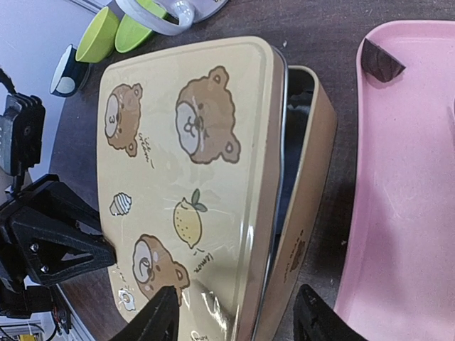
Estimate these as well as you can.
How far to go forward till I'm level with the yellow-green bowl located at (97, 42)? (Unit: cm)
30.9 centimeters
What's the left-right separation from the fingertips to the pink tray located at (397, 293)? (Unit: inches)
right: 3.6 inches
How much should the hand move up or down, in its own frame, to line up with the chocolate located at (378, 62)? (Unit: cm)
up: 9.8 centimeters
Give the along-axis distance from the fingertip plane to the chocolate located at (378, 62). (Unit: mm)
60 millimeters
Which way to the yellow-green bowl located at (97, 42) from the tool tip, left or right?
left
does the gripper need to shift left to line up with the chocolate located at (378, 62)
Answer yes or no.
no
